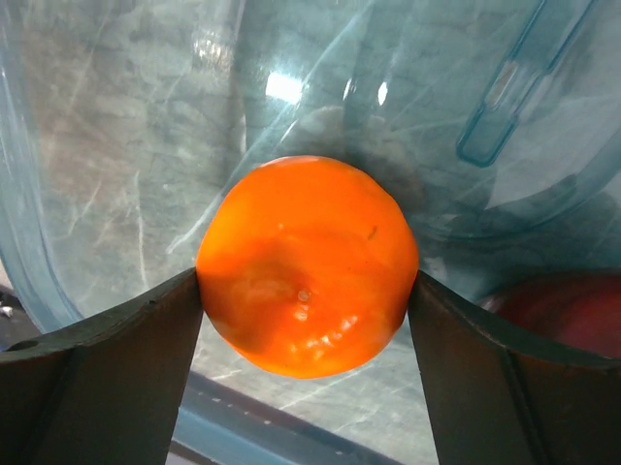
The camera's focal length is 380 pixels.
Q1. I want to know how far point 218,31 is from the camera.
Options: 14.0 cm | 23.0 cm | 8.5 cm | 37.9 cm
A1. 14.0 cm

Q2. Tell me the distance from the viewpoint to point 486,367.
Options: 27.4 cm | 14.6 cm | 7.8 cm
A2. 7.8 cm

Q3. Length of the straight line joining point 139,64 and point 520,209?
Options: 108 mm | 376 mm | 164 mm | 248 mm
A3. 164 mm

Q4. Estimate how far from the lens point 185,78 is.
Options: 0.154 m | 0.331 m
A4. 0.154 m

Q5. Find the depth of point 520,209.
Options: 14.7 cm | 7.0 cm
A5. 14.7 cm

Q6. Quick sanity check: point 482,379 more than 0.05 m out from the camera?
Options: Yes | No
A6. Yes

